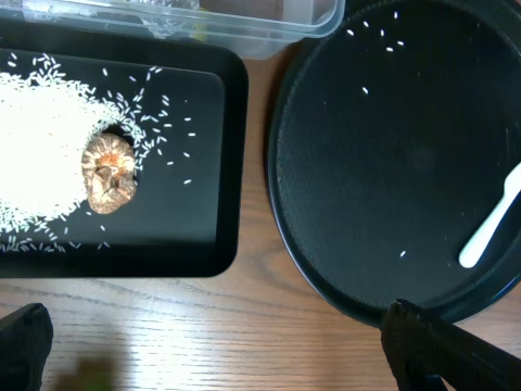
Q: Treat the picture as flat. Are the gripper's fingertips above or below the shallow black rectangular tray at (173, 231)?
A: below
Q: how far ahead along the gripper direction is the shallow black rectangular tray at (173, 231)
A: 20.5cm
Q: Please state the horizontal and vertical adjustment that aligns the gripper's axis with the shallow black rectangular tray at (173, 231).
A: left 4.1cm; down 10.0cm
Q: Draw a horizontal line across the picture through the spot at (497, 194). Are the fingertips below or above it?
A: below
